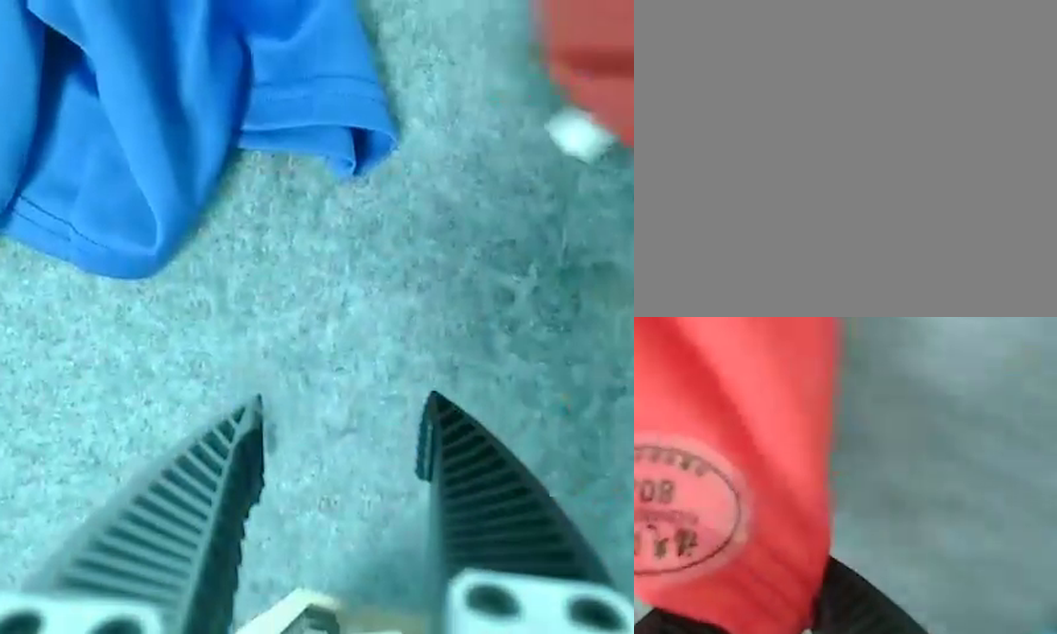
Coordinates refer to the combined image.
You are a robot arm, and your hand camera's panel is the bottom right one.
The spot at (980, 473) has a depth from the camera of 14.4 centimeters.
Comparing the spot at (722, 600) with the spot at (877, 387), the nearer to the camera is the spot at (722, 600).
Between the spot at (898, 426) and the spot at (826, 607), the one more in the foreground is the spot at (826, 607).
In terms of distance to the camera, between the spot at (1045, 618) and the spot at (985, 358) the larger belongs to the spot at (1045, 618).
The 3D distance between the spot at (722, 600) and the spot at (980, 473) comes to 7.5 centimeters.
